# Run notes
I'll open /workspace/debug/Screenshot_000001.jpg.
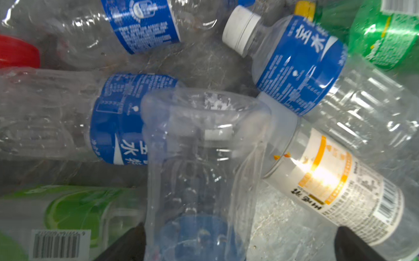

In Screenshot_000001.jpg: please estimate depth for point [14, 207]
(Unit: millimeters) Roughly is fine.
147
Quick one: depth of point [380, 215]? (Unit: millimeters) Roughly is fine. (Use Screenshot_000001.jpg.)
127
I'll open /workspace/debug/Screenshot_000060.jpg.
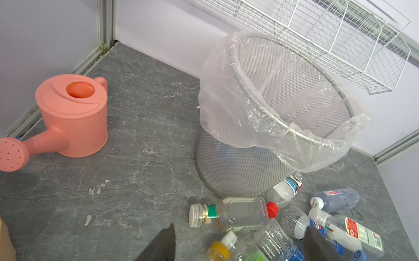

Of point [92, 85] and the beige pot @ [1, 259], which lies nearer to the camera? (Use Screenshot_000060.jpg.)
beige pot @ [1, 259]
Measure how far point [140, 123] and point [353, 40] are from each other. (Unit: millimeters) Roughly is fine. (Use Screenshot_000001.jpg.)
176
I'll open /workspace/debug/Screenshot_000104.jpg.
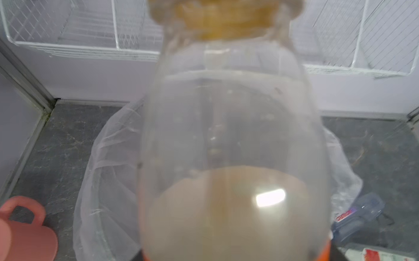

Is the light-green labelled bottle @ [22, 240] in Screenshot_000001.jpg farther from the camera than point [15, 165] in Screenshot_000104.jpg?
no
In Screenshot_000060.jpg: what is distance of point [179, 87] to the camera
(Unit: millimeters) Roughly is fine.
647
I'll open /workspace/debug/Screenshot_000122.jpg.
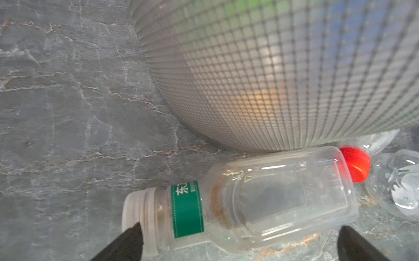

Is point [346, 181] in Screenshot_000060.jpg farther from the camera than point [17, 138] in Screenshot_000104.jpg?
yes
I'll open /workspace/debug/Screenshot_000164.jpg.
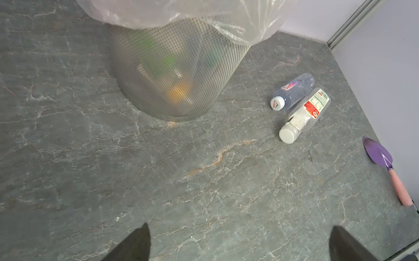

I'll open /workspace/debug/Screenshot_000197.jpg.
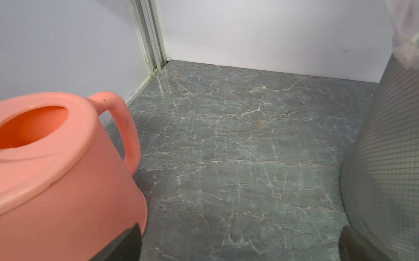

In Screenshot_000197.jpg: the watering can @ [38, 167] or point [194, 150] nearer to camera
watering can @ [38, 167]
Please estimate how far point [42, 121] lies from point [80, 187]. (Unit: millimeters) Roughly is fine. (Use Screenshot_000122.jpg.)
59
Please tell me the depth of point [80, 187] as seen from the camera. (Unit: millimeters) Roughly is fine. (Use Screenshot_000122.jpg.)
171
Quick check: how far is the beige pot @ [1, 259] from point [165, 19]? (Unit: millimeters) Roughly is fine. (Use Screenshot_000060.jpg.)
581
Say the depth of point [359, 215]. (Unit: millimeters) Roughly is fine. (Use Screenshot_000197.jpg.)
173
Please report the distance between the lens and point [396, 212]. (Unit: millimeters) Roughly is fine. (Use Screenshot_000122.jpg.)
179
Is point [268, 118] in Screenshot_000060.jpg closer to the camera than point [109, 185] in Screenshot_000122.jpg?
no
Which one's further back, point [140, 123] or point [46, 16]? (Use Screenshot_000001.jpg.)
point [46, 16]
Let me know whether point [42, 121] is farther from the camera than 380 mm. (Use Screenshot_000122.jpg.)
no
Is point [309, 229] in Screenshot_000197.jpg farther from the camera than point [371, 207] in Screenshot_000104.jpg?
no
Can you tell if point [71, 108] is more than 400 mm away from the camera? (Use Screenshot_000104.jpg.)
yes
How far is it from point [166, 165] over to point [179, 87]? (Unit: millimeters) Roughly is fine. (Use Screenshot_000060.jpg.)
261
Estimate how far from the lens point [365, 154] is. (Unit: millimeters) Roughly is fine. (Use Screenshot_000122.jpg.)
173
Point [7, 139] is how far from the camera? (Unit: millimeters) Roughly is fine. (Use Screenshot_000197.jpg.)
147
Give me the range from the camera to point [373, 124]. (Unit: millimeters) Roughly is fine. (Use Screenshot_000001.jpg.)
134
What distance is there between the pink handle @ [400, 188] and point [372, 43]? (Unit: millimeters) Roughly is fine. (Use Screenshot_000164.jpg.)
515
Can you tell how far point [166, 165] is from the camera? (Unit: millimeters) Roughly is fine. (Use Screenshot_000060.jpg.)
483
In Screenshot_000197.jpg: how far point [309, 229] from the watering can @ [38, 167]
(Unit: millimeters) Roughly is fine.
213
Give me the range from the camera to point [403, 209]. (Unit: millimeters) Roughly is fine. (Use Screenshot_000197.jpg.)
127
